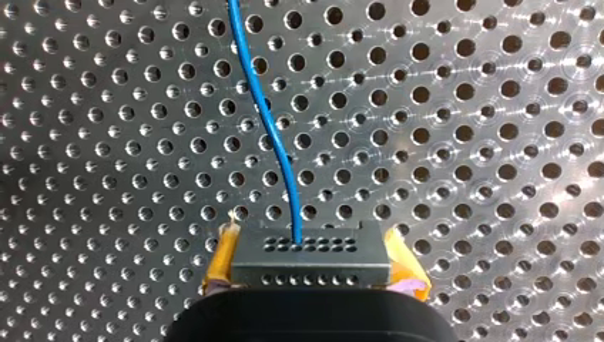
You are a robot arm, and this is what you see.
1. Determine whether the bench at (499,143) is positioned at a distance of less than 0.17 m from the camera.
No
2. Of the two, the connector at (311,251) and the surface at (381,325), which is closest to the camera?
The surface at (381,325)
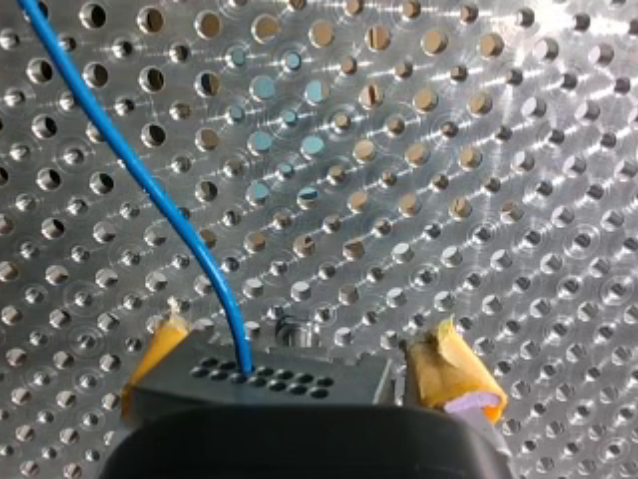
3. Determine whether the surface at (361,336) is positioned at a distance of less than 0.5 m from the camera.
Yes
